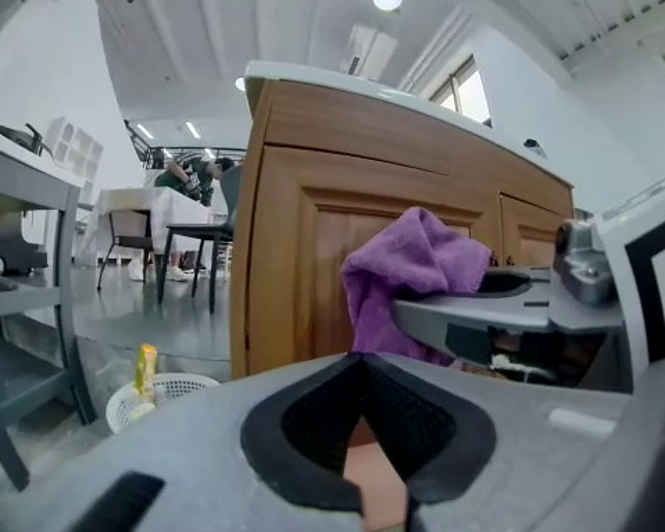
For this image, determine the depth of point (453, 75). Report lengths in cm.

300.3 centimeters

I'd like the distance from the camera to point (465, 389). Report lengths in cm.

6.4 centimeters

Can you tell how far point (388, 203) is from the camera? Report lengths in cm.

18.3 centimeters

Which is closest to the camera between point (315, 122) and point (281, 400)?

Point (281, 400)

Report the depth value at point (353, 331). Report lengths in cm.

18.3 centimeters

